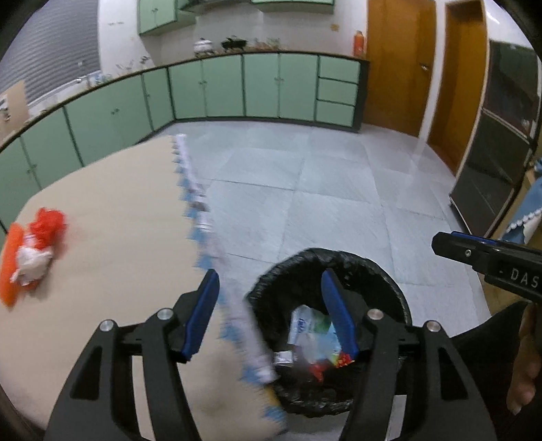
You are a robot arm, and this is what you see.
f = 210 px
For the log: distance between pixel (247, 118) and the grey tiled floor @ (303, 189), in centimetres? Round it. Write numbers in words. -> One hundred thirty-eight centimetres
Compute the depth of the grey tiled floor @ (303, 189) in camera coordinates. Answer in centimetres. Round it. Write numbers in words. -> One hundred seventeen centimetres
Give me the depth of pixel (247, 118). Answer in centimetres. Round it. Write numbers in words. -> Two hundred nine centimetres
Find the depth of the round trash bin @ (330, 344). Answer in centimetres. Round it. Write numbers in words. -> Forty-four centimetres
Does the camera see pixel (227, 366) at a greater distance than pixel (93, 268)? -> No
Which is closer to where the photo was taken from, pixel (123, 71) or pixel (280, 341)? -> Pixel (280, 341)
